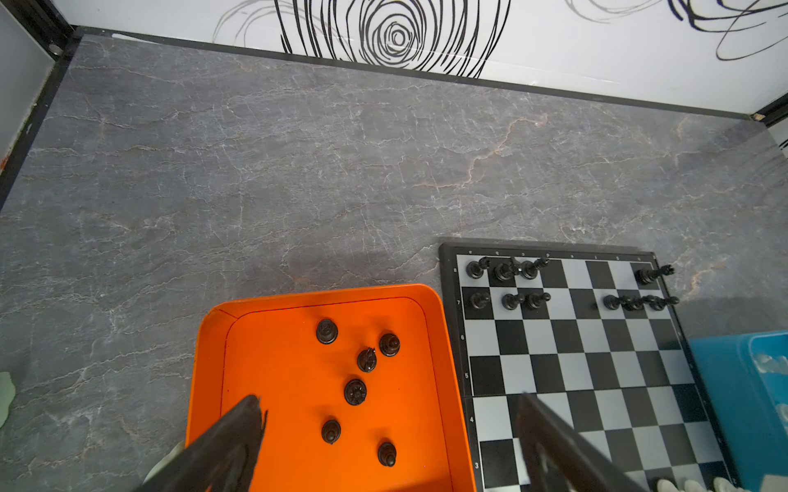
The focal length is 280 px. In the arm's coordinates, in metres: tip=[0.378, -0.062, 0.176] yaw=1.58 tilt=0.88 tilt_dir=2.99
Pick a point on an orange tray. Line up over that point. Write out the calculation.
Orange tray: at (209, 341)
Where the gripper would land: (355, 388)
Offset right in the picture: about -0.111 m
Offset up in the picture: about 0.033 m
Picture right, in the arm's axes = (cos(yaw), sin(yaw)) = (cos(1.58), sin(1.58)) = (-0.009, 1.000)
Picture up, in the arm's axes = (-sin(yaw), cos(yaw)) = (-1.000, -0.009)
Move = offset right * picture right + offset up * picture up = -0.111 * (-0.009, 1.000) + 0.033 * (-1.000, -0.009) = (-0.032, -0.111) m
Target = tip + move = (0.378, -0.062) + (-0.032, -0.111) = (0.346, -0.173) m
Length of the move = sqrt((-0.032)^2 + (-0.111)^2) = 0.116 m
Lined up already (within 0.02 m)? 0.116 >= 0.02, so no
